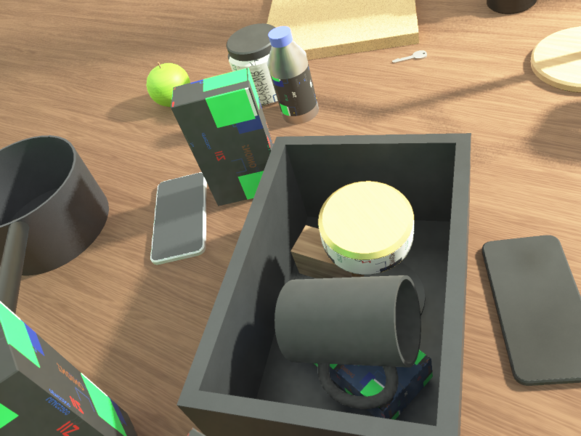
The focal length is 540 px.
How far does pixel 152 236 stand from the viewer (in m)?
0.691

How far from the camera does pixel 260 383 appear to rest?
0.528 m

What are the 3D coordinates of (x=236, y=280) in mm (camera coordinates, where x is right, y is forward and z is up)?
(-47, 469, -54)

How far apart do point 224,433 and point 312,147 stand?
29.1cm

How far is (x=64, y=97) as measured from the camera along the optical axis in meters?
0.995

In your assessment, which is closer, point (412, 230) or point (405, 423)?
point (405, 423)

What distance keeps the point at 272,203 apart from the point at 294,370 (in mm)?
166

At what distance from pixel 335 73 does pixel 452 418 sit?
2.007 ft

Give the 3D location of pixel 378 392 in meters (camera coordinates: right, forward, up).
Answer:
(0.074, 0.454, -0.146)

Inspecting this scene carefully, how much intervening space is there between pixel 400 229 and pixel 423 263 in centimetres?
12.3

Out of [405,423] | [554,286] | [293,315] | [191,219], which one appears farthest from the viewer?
[191,219]

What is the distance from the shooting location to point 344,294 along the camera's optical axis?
16.82 inches

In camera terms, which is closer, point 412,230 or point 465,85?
point 412,230

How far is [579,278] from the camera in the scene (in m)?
0.528

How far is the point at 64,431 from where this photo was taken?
39.1 cm

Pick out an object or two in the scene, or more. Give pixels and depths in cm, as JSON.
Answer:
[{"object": "mug", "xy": [351, 328], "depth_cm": 41.4}, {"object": "phone", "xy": [179, 219], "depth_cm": 69.9}, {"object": "can", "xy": [367, 227], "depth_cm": 47.7}, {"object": "pot", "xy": [53, 219], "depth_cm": 66.1}]

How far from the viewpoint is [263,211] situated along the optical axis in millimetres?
521

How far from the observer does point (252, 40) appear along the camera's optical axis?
786 millimetres
